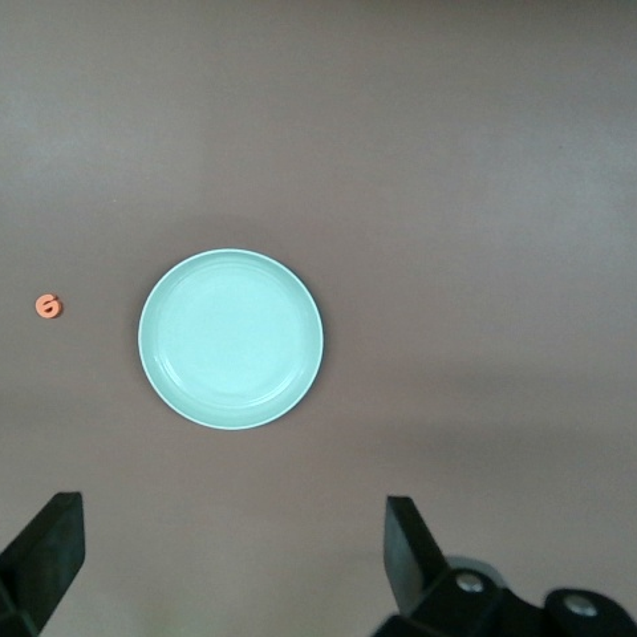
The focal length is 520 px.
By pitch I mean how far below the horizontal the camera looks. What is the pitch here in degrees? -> 80
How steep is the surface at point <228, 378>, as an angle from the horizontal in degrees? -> 1
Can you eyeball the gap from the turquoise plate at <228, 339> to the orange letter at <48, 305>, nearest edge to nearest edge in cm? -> 9.4
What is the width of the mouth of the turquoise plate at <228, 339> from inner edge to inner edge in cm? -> 18.8
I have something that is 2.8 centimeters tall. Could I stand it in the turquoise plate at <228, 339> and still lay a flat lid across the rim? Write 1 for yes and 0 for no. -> 0
